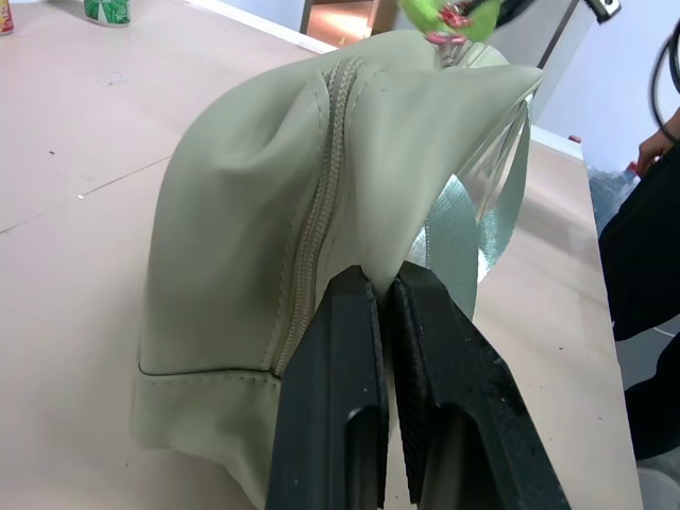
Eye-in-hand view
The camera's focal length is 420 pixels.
[request] Can the camera see the zipper right now? (yes/no)
[reply] yes
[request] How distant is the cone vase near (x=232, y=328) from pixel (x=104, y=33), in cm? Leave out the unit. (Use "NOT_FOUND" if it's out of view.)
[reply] NOT_FOUND
